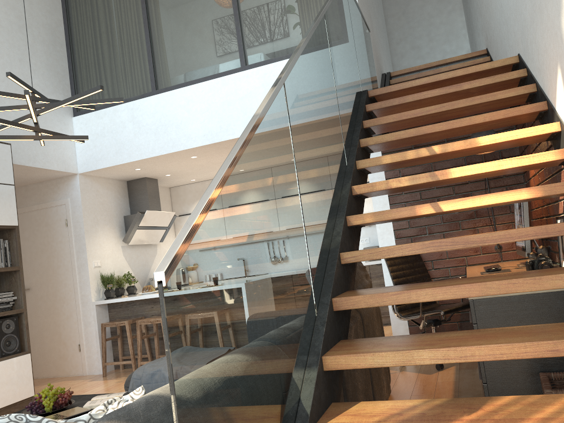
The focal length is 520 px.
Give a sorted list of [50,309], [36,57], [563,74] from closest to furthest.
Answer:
[563,74] → [36,57] → [50,309]

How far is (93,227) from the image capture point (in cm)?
639

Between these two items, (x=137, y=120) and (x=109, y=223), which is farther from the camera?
(x=109, y=223)

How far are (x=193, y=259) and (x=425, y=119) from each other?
279cm

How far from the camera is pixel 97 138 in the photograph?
20.4 feet

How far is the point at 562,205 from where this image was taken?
3133 millimetres

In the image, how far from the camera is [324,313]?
78.9 inches

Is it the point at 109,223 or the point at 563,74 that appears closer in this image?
the point at 563,74

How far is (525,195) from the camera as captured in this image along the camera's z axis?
233 centimetres

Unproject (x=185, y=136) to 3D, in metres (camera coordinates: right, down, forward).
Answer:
(-1.08, -0.83, 5.82)

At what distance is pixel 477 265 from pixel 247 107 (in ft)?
9.21

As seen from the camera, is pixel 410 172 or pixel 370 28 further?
pixel 370 28

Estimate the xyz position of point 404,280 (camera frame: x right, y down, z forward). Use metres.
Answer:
(1.09, 0.61, 4.62)

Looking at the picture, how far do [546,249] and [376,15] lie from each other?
4.57 metres

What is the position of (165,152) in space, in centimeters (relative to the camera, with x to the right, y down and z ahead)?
(-132, -67, 590)

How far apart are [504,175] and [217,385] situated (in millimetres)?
4216

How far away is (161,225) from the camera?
7346 millimetres

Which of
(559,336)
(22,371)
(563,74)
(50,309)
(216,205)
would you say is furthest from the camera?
(50,309)

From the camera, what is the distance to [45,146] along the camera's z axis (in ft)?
19.2

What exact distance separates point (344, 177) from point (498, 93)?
123 centimetres

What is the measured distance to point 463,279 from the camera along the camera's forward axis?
2.16 m

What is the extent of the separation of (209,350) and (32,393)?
434cm

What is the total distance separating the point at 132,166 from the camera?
6.33 meters
